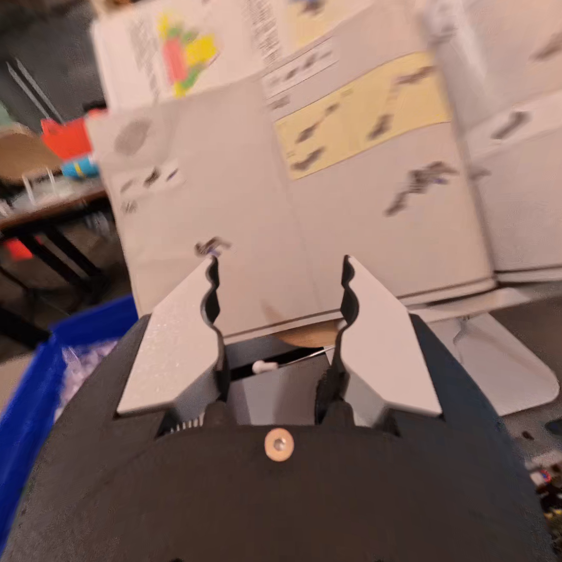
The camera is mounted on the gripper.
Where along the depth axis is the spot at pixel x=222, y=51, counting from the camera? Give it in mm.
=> I'd say 187 millimeters.
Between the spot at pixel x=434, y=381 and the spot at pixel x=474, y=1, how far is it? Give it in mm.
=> Around 226 millimeters.
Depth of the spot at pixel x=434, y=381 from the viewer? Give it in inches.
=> Roughly 2.6 inches from the viewpoint.
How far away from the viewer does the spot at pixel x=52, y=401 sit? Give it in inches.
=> 12.4 inches or so.
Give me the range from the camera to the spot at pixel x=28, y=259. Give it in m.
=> I'd say 2.547 meters.
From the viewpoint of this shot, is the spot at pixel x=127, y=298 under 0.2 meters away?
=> no
